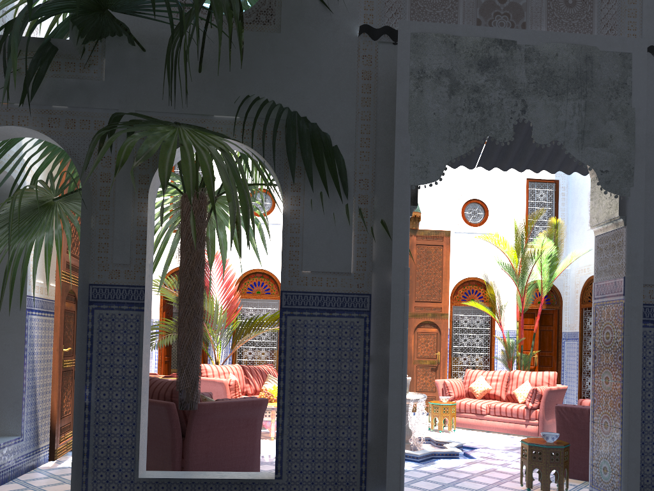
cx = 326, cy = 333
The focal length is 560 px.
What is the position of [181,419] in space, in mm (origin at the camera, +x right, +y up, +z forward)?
(-906, -534, 3488)

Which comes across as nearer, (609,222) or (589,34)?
(609,222)

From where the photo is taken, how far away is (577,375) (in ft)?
24.6

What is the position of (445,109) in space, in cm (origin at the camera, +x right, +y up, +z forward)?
(57, 107, 267)

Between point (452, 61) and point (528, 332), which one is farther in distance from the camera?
point (528, 332)

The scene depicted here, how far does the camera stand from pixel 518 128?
3470 mm

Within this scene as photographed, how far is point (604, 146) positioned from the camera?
9.00 feet

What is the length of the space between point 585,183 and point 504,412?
11.5 feet

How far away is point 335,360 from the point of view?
2.90 meters

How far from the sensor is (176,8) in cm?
287

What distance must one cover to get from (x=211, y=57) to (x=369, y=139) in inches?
35.9

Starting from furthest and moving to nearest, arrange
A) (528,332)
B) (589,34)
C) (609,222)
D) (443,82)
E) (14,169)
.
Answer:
(528,332) → (14,169) → (589,34) → (609,222) → (443,82)

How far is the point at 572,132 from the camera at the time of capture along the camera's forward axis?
8.93ft

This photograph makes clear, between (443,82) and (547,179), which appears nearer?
(443,82)

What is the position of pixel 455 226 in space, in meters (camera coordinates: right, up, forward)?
(1.76, 1.48, 7.70)

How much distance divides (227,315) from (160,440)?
316 centimetres

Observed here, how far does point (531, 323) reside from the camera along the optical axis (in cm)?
780

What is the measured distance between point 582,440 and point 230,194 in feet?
9.78

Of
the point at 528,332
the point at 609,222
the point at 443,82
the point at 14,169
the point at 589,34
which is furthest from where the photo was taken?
the point at 528,332

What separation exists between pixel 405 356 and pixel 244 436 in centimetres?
155

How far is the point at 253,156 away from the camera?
2.86 metres

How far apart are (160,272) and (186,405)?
4.55 metres

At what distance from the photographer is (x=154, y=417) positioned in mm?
3504
